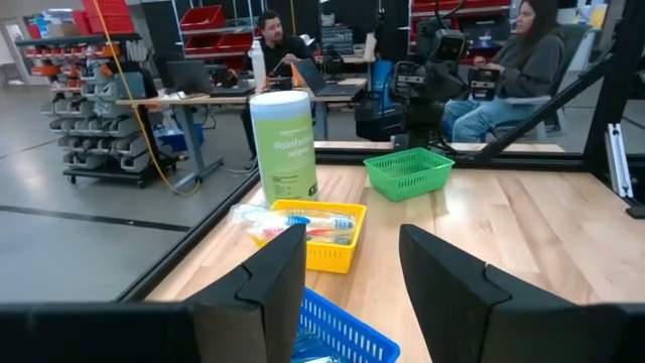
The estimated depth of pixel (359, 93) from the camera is 2.24 m.
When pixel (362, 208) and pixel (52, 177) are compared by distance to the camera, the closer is pixel (362, 208).
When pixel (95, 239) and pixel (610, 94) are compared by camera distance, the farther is pixel (95, 239).
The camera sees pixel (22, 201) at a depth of 2.77 m.
